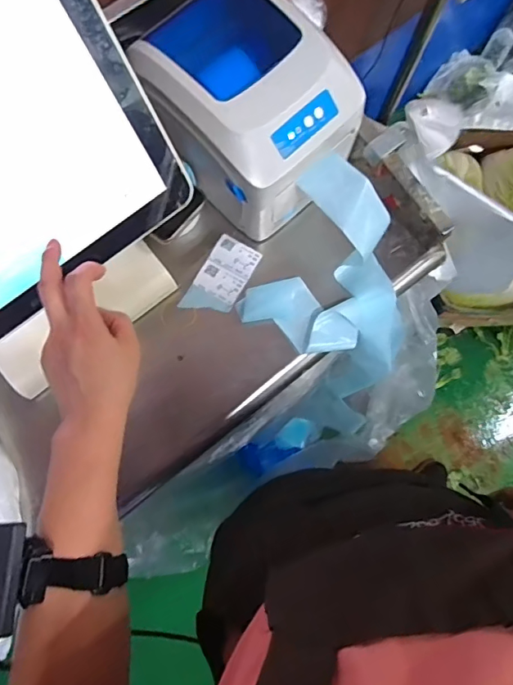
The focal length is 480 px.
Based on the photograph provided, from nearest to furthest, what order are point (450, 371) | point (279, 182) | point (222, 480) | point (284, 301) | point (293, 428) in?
1. point (279, 182)
2. point (284, 301)
3. point (222, 480)
4. point (293, 428)
5. point (450, 371)

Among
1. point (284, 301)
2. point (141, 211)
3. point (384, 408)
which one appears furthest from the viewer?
point (384, 408)

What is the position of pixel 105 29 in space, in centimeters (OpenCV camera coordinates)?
(-11.8, -24.5, 37.4)

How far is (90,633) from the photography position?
1.096 feet

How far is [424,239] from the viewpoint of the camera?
0.633 meters

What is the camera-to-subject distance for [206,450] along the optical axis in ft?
2.039

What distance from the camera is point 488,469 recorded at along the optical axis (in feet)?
4.361

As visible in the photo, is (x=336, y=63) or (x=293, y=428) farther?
(x=293, y=428)

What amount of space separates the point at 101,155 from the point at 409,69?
37.05 inches

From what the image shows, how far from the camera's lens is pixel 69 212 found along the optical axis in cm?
43.5

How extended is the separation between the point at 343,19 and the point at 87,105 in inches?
28.51

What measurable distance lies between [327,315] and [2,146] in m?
0.382

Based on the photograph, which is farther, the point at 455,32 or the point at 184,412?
the point at 455,32

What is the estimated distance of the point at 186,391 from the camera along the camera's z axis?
0.704 m

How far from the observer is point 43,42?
36.2 centimetres

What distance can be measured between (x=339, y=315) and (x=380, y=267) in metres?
0.084

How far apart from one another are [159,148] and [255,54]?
0.209 metres

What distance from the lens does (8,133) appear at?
38.2 cm

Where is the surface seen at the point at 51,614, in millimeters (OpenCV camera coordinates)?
(-140, 185, 327)

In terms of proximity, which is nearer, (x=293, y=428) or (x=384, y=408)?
(x=384, y=408)

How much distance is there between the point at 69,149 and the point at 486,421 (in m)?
1.297

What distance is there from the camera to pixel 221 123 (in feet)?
1.577

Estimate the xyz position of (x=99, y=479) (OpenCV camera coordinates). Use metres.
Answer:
(-0.121, 0.105, 0.369)
